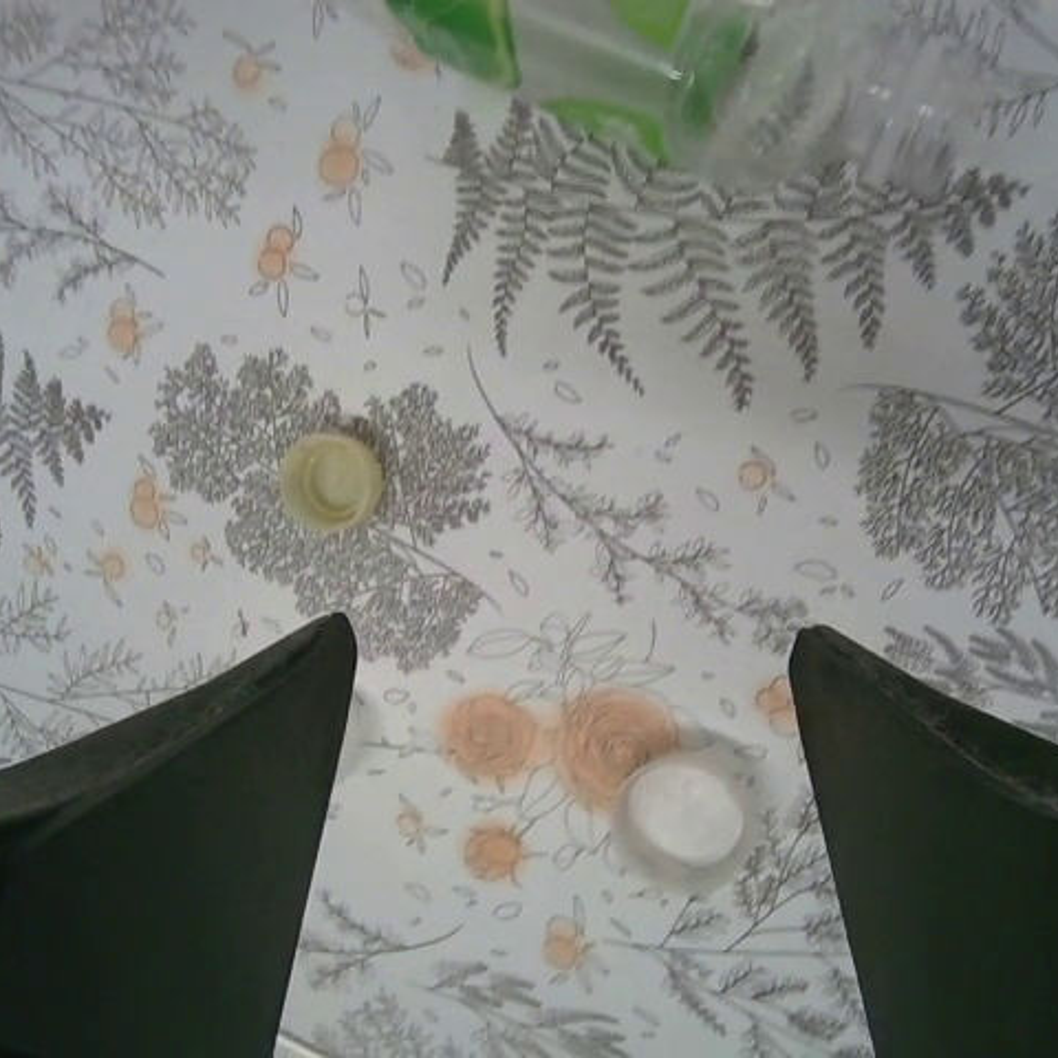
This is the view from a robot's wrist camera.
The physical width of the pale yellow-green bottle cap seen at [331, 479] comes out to three centimetres.
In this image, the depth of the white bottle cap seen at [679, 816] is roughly twenty-six centimetres.
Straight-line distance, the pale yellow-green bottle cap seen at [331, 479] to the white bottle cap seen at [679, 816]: fifteen centimetres.
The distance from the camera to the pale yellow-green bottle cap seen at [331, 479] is twenty-eight centimetres.
